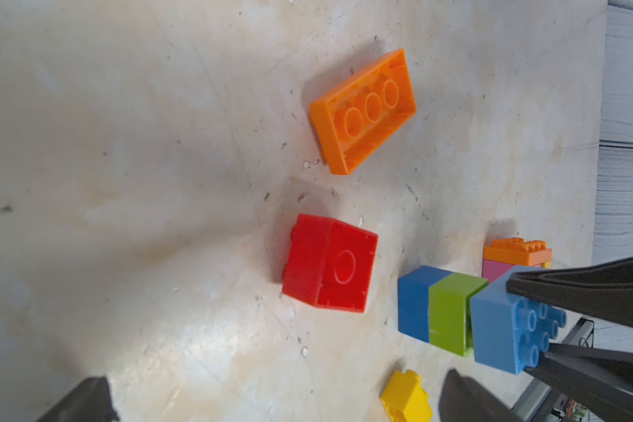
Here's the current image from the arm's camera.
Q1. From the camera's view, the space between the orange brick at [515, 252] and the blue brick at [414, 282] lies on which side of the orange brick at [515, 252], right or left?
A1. left

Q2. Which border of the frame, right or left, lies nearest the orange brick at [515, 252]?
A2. right

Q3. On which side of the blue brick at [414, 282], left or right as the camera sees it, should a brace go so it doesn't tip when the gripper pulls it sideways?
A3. left

